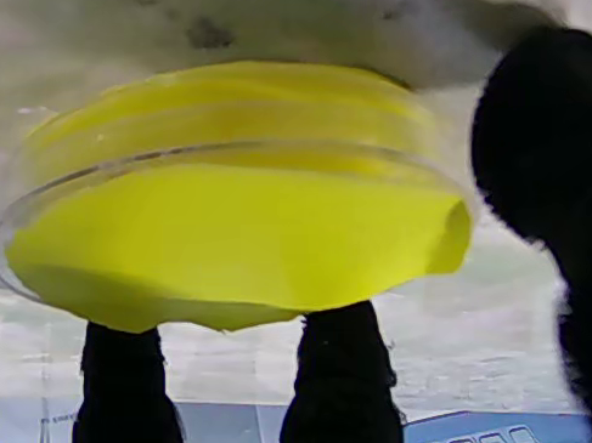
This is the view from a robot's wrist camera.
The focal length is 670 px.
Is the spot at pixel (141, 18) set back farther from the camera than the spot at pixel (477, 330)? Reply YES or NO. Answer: NO
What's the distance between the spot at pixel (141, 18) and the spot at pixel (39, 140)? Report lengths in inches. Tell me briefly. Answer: Estimated: 1.2 inches.
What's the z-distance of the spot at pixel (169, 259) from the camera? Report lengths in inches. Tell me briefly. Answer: It's 4.3 inches away.
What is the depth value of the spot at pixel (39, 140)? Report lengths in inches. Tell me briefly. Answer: 3.9 inches from the camera.
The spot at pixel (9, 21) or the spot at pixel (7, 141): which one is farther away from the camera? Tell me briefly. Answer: I'd go with the spot at pixel (7, 141).
